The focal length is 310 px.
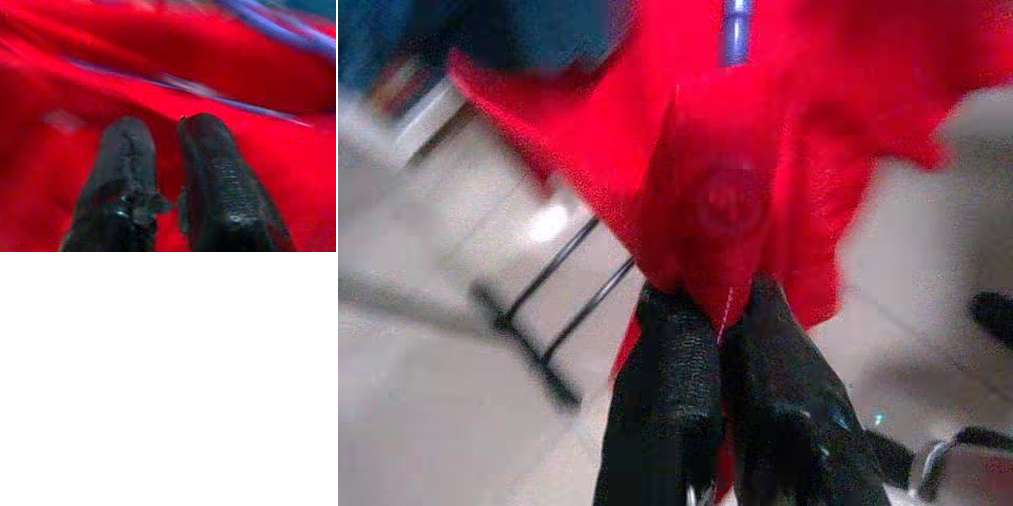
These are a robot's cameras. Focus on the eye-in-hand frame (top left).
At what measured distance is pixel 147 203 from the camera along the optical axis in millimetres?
64

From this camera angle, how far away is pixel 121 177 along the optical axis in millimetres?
67

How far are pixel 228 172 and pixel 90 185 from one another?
0.099 feet

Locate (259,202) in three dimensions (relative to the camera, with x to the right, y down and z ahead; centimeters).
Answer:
(1.8, 1.5, 6.4)

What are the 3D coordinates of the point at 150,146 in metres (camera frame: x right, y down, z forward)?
(-0.004, 0.005, 0.080)

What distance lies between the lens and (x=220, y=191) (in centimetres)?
6.4

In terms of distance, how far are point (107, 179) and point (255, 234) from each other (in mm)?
31

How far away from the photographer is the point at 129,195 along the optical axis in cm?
6.3

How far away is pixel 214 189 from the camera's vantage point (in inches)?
2.55

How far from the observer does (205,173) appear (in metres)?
0.068

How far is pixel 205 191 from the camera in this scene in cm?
6.5

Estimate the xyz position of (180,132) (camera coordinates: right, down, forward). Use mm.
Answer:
(3, 2, 85)

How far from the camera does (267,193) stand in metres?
0.068

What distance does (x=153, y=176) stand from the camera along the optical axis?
6.9 centimetres
